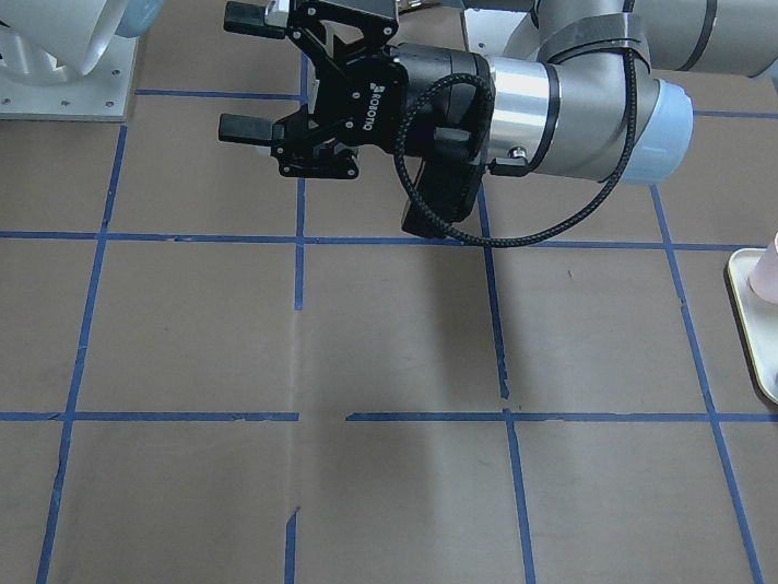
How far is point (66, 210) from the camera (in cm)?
97.8
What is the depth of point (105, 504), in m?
0.80
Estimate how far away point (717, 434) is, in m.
0.86
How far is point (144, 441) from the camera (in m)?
0.83
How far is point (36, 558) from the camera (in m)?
0.77
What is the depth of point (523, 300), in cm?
94.2
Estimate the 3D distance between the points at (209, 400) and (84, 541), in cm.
19.2
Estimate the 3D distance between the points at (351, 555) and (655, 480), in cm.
34.4
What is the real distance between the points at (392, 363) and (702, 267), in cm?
42.8
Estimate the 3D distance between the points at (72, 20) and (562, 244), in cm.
70.2
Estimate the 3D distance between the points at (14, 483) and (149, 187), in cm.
40.5
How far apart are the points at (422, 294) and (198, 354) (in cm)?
28.0
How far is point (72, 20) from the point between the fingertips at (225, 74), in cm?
10.6
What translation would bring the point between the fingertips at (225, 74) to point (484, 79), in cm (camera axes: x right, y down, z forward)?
17.2, 0.4, -0.3
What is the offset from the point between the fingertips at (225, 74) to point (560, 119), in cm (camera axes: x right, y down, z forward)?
22.3, 3.0, 0.0
